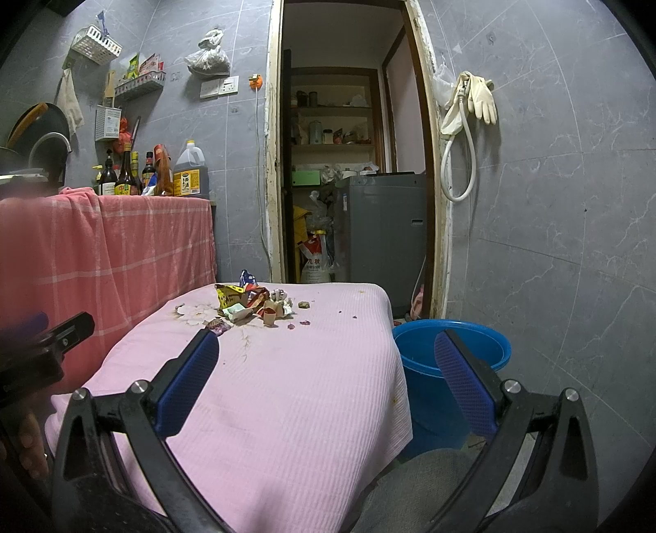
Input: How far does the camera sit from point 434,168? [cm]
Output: Approximately 97.4 centimeters.
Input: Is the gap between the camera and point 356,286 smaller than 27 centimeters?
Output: Nope
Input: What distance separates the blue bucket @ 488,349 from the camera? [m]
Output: Looks like 0.456 meters.
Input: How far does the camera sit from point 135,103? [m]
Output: About 0.783 meters from the camera.
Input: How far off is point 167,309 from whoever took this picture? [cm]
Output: The camera is 44.1 centimeters from point 167,309.
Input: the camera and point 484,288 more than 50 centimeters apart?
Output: Yep
